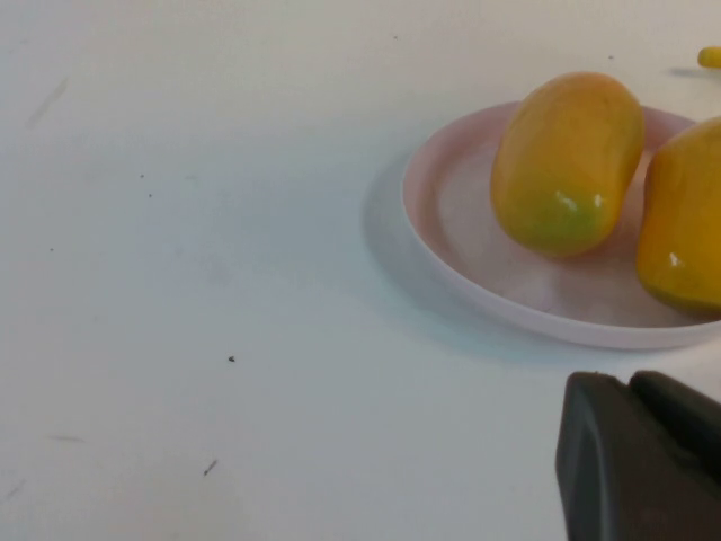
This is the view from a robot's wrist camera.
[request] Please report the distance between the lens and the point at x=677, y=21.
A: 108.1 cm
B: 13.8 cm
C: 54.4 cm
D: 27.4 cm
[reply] C: 54.4 cm
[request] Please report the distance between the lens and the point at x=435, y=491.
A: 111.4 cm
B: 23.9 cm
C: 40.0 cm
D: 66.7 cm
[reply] B: 23.9 cm
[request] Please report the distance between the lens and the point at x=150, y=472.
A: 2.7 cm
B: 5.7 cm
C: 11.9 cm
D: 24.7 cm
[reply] D: 24.7 cm
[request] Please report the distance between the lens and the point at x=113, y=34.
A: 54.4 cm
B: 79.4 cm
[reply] A: 54.4 cm
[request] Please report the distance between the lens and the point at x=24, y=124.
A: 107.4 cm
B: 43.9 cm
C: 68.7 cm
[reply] B: 43.9 cm
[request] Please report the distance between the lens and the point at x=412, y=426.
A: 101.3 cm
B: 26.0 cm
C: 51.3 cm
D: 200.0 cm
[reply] B: 26.0 cm
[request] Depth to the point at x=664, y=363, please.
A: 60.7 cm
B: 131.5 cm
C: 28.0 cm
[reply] C: 28.0 cm
